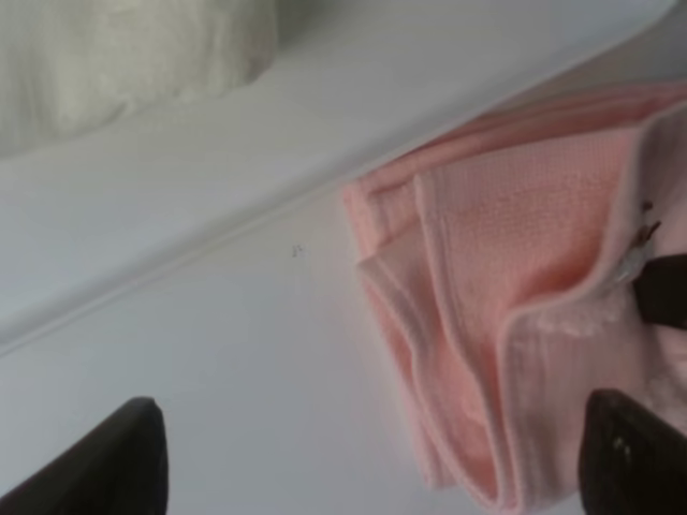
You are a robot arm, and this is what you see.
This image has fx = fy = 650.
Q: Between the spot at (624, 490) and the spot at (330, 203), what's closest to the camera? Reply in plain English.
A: Between the spot at (624, 490) and the spot at (330, 203), the lens is nearest to the spot at (624, 490).
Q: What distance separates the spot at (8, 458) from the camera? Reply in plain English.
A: Looking through the camera, the spot at (8, 458) is about 22.3 cm away.
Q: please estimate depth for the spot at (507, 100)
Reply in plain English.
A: Along the camera's viewing axis, the spot at (507, 100) is 22.0 cm out.
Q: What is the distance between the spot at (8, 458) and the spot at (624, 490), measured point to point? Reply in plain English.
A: A string stretched from the spot at (8, 458) to the spot at (624, 490) would measure 20.1 cm.
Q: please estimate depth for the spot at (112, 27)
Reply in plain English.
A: The scene depth at the spot at (112, 27) is 15.6 cm.
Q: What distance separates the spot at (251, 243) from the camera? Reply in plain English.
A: The spot at (251, 243) is at a depth of 22.3 cm.
